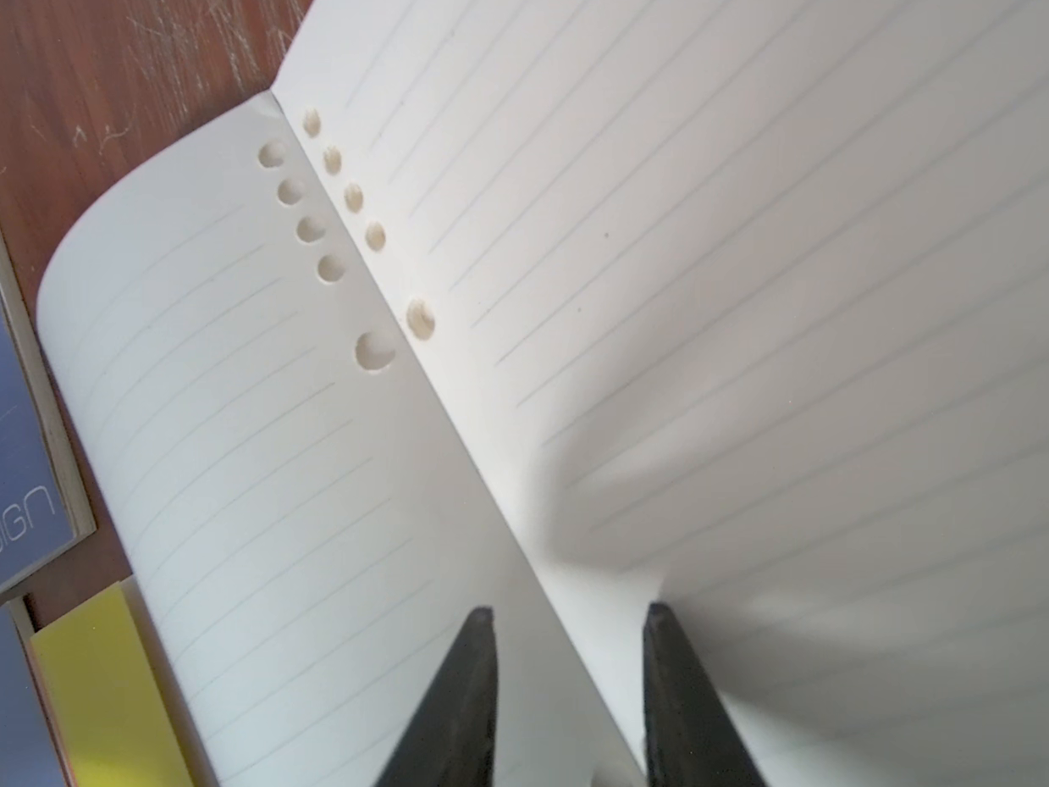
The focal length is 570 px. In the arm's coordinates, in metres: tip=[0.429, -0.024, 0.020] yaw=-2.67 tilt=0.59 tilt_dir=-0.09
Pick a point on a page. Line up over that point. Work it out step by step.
Page: at (311, 530)
Spot straight below the gripper: (605, 622)
Error right in the picture ≈ -0.059 m
Error up in the picture ≈ 0.009 m
Picture right, in the arm's axes = (cos(yaw), sin(yaw)) = (cos(-2.67), sin(-2.67)) = (-0.891, -0.454)
Picture up, in the arm's axes = (-sin(yaw), cos(yaw)) = (0.454, -0.891)
Move = error right · picture right + error up · picture up = -0.059 · (-0.891, -0.454) + 0.009 · (0.454, -0.891) = (0.057, 0.019) m
Target = tip + move = (0.429, -0.024) + (0.057, 0.019) = (0.486, -0.005) m
Length of the move = √(0.057² + 0.019²) = 0.060 m
Lined up already (within 0.02 m)? 0.060 ≥ 0.02, so no
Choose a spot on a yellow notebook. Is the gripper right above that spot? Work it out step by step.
Yellow notebook: at (103, 700)
Spot straight below the gripper: (605, 622)
Error right in the picture ≈ -0.225 m
Error up in the picture ≈ -0.113 m
Picture right, in the arm's axes = (cos(yaw), sin(yaw)) = (cos(-2.67), sin(-2.67)) = (-0.891, -0.454)
Picture up, in the arm's axes = (-sin(yaw), cos(yaw)) = (0.454, -0.891)
Move = error right · picture right + error up · picture up = -0.225 · (-0.891, -0.454) + (-0.113) · (0.454, -0.891) = (0.149, 0.203) m
Target = tip + move = (0.429, -0.024) + (0.149, 0.203) = (0.578, 0.179) m
Length of the move = √(0.149² + 0.203²) = 0.252 m
Lined up (within 0.02 m)? 0.252 ≥ 0.02, so no
